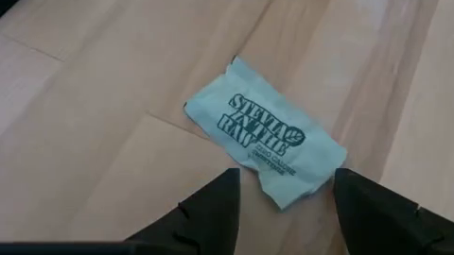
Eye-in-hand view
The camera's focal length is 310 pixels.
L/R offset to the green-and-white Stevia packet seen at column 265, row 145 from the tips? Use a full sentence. The left-right offset of the green-and-white Stevia packet seen at column 265, row 145 with respect to the end effector is 0.3 inches to the left.
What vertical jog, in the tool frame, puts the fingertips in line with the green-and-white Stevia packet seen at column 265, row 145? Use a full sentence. The gripper's vertical error to the green-and-white Stevia packet seen at column 265, row 145, expressed in its own frame, is 0.4 inches up.
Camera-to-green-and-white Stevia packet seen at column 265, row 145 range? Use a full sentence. The green-and-white Stevia packet seen at column 265, row 145 appears at a camera distance of 4.5 inches.
